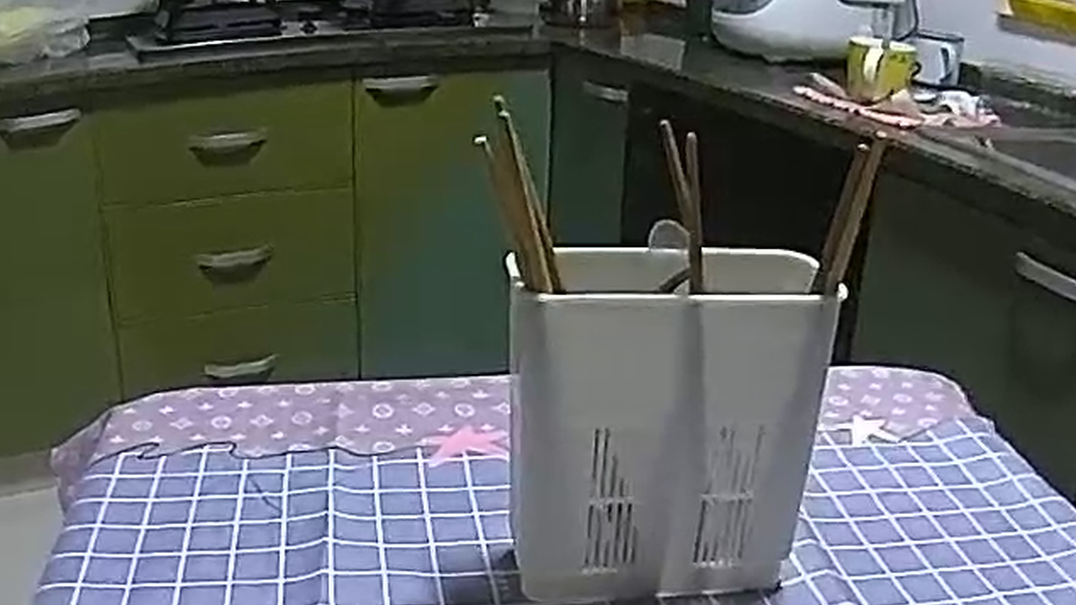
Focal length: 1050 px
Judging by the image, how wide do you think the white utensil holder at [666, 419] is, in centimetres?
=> Somewhere near 14.0 cm.
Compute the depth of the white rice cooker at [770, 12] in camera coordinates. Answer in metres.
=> Estimated at 1.616 m.
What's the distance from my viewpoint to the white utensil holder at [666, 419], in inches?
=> That's 17.8 in.
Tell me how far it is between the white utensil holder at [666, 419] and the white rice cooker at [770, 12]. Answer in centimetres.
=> 141.9 cm
